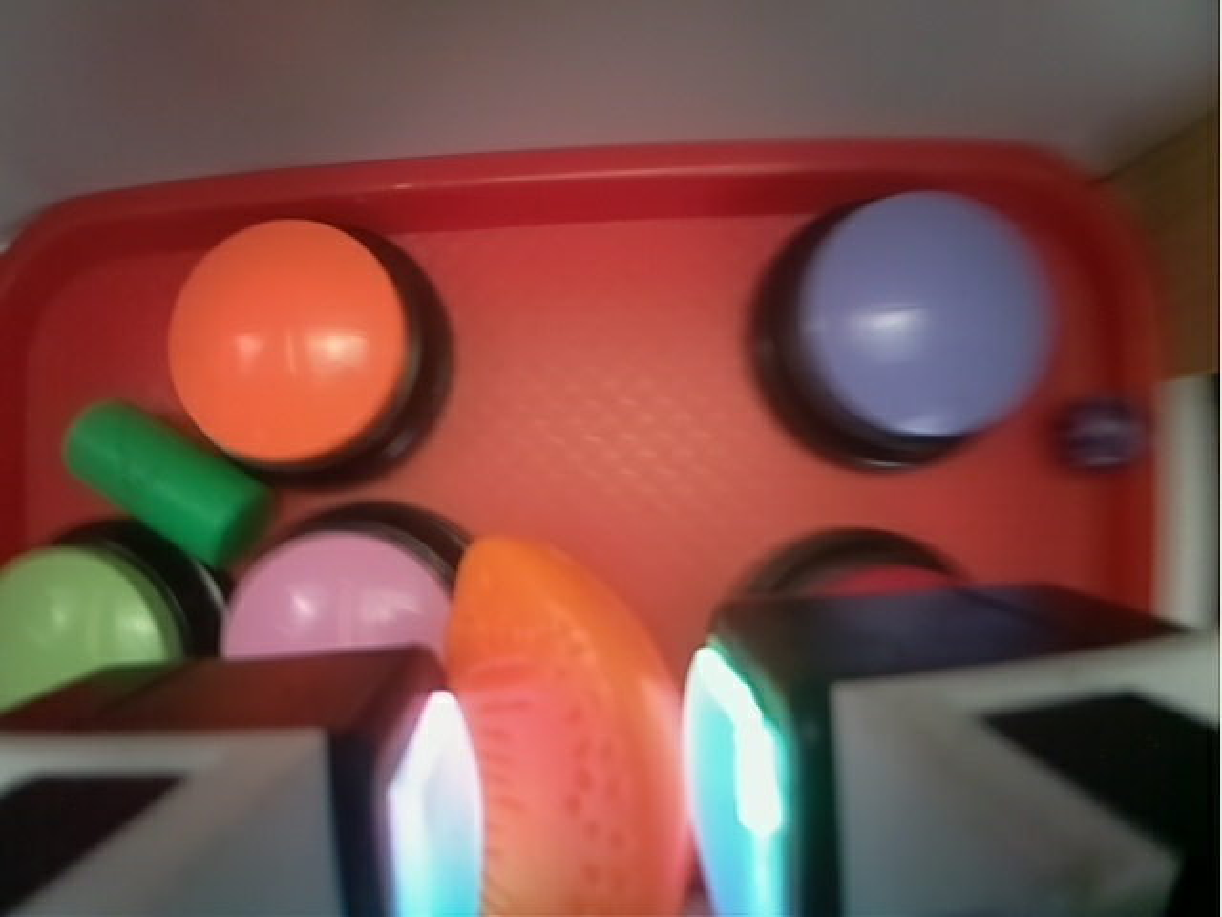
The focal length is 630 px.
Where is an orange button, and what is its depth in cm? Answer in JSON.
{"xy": [291, 342], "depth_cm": 17.2}
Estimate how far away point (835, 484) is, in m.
0.205
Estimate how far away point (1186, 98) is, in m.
0.164
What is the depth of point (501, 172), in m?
0.196
